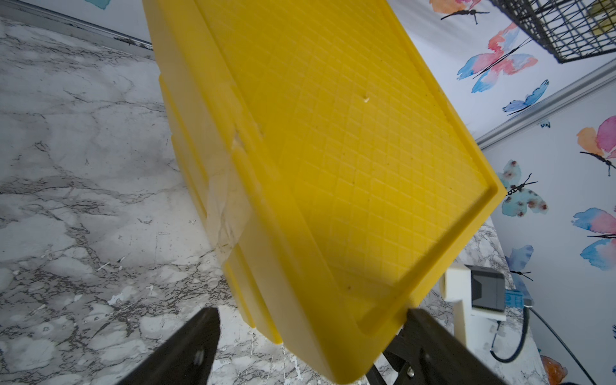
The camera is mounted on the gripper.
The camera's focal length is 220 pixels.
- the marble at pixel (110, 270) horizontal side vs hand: left
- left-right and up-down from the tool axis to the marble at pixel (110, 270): 209 mm left; 77 mm down
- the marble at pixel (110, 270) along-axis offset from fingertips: 105 mm
